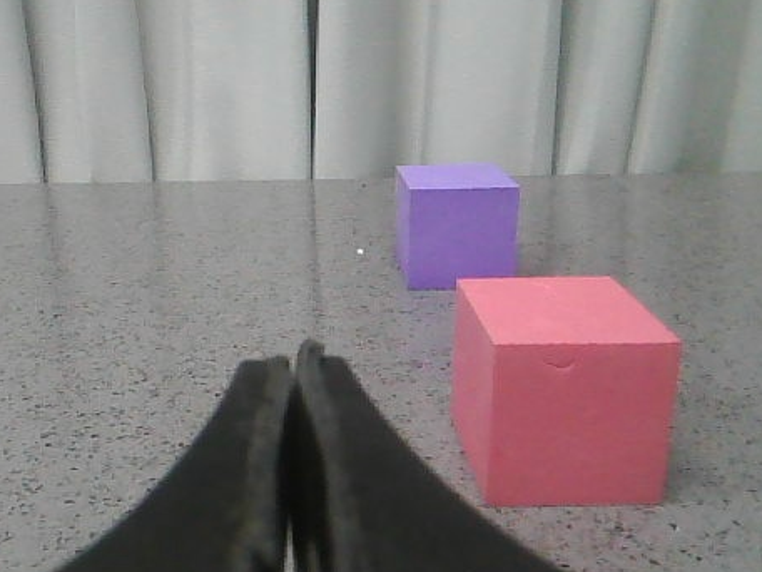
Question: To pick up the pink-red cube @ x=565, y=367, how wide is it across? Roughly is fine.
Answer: About 3 inches.

